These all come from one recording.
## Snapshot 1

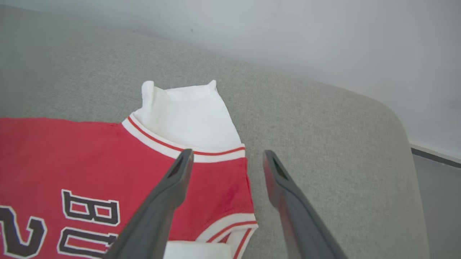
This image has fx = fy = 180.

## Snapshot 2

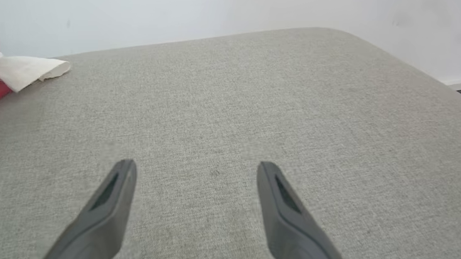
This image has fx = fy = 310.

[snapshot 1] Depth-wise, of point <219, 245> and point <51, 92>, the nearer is point <219, 245>.
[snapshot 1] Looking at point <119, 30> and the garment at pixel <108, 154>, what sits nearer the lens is the garment at pixel <108, 154>.
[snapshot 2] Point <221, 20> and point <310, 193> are 0.52 meters apart.
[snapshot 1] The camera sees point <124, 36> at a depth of 0.32 meters.
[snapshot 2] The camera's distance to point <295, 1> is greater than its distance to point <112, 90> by 0.37 meters.
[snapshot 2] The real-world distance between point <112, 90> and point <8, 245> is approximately 0.17 meters.
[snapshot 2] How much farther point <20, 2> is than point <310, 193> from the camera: 0.31 meters.
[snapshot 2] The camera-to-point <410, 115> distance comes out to 0.29 meters.
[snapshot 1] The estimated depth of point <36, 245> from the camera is 0.16 meters.
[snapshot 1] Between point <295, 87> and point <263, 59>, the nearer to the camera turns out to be point <295, 87>.
